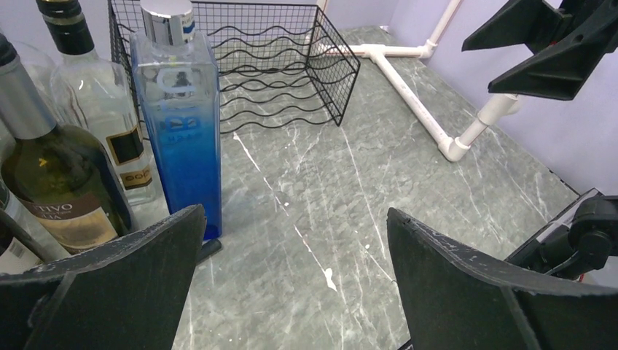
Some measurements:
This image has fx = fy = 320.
Query: Check whether the wine bottle at (58, 175) sits less than 10 centimetres away from the jaw tips.
Result: No
